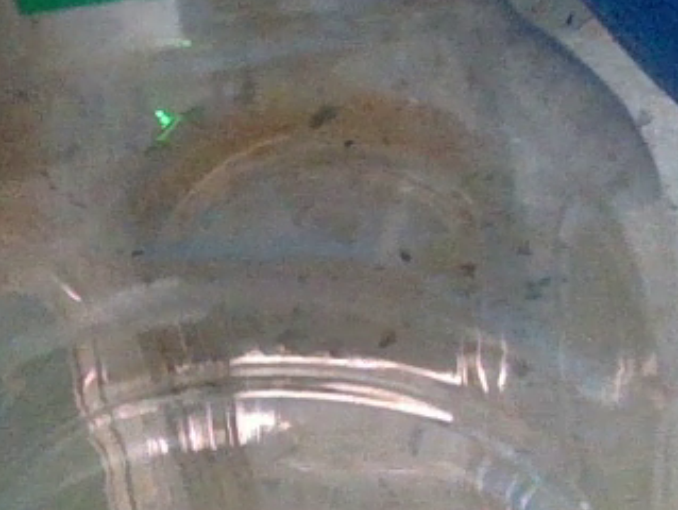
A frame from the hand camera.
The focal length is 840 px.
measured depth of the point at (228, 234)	4in
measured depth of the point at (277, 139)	4in
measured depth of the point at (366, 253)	4in
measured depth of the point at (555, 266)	4in
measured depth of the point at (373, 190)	4in
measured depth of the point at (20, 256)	4in
